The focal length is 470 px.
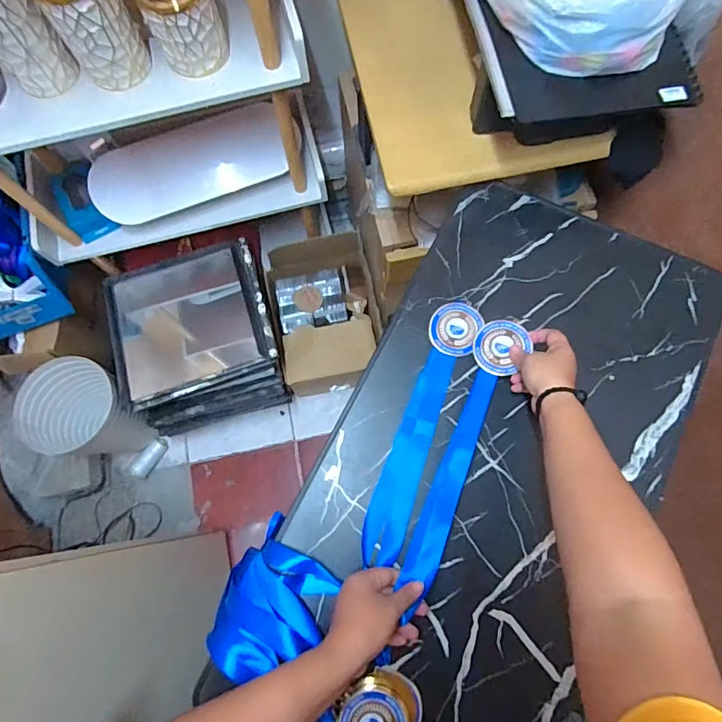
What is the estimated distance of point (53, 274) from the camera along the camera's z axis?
1.053 meters

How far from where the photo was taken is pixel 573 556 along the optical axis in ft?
1.266

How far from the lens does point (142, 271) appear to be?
120.8 centimetres

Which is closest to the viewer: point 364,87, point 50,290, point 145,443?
point 364,87

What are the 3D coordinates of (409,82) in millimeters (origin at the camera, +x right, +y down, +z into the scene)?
(76, -431, 724)

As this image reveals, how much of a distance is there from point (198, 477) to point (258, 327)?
51.7 centimetres

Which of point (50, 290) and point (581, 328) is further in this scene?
point (50, 290)

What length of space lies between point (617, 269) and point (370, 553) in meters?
0.509

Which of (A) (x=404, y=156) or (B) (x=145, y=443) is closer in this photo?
(A) (x=404, y=156)

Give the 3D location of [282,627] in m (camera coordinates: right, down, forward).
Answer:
(-0.090, 0.310, 0.547)

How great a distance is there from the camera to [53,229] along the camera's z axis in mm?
982

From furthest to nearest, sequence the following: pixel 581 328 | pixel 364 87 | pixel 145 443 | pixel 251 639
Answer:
pixel 145 443 → pixel 364 87 → pixel 581 328 → pixel 251 639

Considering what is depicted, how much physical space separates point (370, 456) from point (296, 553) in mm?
147

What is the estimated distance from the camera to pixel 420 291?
654 mm

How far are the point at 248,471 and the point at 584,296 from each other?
101.6cm

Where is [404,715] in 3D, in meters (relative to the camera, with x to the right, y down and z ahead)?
(0.048, 0.385, 0.510)

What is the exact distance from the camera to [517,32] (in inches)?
21.81

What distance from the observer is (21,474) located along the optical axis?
1.224 metres

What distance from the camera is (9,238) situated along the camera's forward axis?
108.2cm

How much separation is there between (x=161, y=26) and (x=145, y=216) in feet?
1.475

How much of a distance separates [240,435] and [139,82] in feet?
2.911

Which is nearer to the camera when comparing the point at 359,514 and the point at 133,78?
the point at 359,514

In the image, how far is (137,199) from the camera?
3.427 ft
